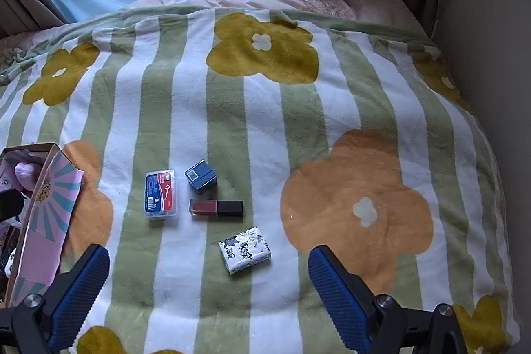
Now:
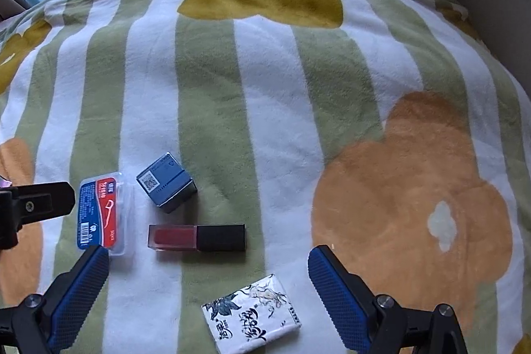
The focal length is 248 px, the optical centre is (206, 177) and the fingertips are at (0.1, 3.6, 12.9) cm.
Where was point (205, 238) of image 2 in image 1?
[221, 208]
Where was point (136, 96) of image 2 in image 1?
[180, 123]
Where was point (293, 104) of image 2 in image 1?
[275, 136]
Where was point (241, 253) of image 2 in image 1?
[240, 217]
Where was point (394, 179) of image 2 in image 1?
[333, 182]
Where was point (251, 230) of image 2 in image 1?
[246, 205]
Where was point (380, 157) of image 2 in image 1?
[325, 169]
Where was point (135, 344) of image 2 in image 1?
[177, 269]
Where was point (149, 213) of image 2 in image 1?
[189, 194]
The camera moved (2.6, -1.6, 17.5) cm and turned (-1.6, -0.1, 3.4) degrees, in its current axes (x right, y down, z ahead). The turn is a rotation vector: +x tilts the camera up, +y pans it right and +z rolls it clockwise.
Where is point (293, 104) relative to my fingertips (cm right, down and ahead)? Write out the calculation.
In image 1: (275, 136)
Lens distortion: too large to triangulate
Depth by eye ≈ 22.0 cm
Right of the camera ≈ 8.3 cm
Down from the camera ≈ -7.0 cm
From the fingertips = (right, down, depth) - fingertips = (8.3, -7.0, 22.0) - (0.1, 3.6, 12.9) = (8.2, -10.6, 9.1) cm
Between the fingers? no
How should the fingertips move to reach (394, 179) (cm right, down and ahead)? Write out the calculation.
In image 1: (333, 182)
Lens distortion: too large to triangulate
Depth by eye ≈ 18.1 cm
Right of the camera ≈ 17.2 cm
Down from the camera ≈ 0.2 cm
From the fingertips = (right, down, depth) - fingertips = (17.2, 0.2, 18.1) - (0.1, 3.6, 12.9) = (17.1, -3.4, 5.2) cm
Between the fingers? no
